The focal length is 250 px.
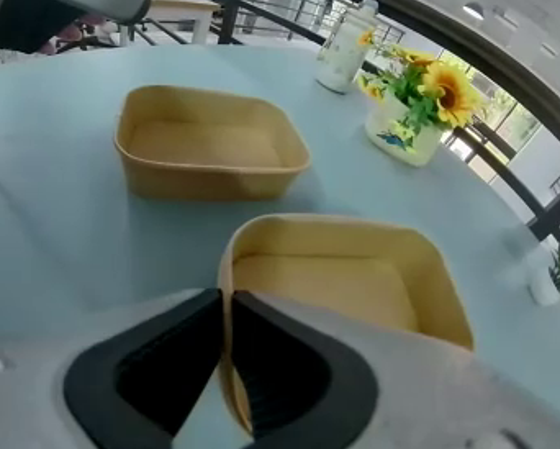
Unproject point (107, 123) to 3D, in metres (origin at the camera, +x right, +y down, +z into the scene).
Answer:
(-0.176, -0.099, 0.201)

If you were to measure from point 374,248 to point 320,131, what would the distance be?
216 millimetres

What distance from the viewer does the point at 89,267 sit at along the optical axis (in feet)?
0.44

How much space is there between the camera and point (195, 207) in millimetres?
193

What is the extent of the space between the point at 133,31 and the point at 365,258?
2540mm

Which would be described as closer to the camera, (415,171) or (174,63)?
(174,63)

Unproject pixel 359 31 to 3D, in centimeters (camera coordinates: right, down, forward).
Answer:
(16.5, -34.3, 37.6)

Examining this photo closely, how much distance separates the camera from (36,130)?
159 millimetres

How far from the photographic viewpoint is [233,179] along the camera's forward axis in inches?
7.05

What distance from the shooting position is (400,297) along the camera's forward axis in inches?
7.71

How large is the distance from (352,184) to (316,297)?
16.7 centimetres

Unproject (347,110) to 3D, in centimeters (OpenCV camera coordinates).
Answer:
(13.3, -20.5, 43.3)

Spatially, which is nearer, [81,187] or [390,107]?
[81,187]

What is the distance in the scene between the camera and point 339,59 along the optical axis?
419mm

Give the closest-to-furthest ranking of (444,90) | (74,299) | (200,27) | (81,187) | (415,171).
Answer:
(74,299)
(81,187)
(444,90)
(415,171)
(200,27)

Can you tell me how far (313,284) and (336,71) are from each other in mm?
436

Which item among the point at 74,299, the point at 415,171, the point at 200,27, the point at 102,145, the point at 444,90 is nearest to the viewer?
the point at 74,299

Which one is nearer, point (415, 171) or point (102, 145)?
point (102, 145)

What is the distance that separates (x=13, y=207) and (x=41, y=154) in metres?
0.06

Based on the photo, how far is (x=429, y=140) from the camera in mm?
338

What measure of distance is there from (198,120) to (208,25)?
3.013 feet

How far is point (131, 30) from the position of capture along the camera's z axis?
58.90 inches

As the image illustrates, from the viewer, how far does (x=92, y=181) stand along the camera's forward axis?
165 millimetres
